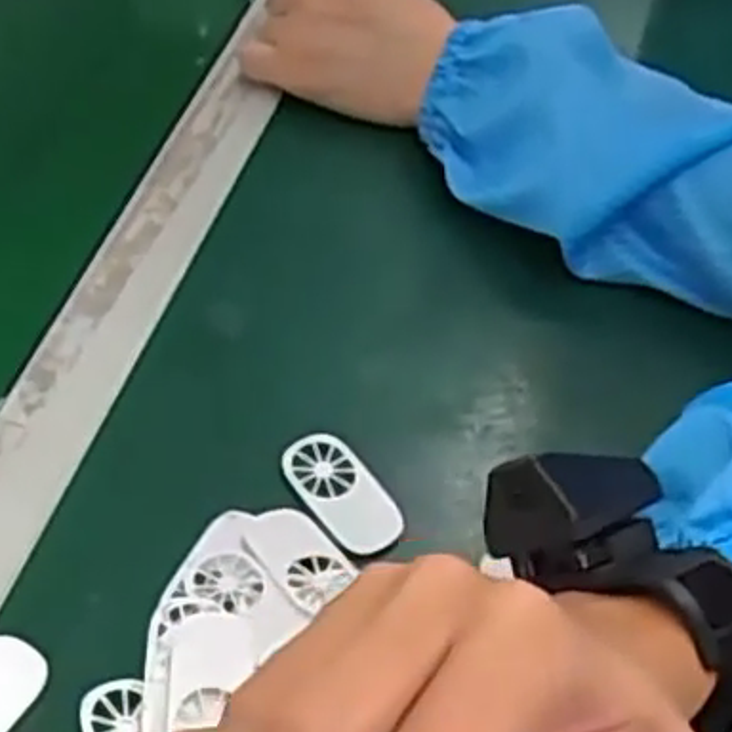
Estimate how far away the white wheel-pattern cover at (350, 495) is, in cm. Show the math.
Endpoints: (296, 440), (389, 550)
True span ≈ 5.7 cm
Span in the image = sqrt((389 - 296)^2 + (550 - 440)^2) = 144 px
Focal length ≈ 1140 px
Distance from the camera = focal length * true span / span in the image = 1140 * 5.7 / 144 = 45.1 cm
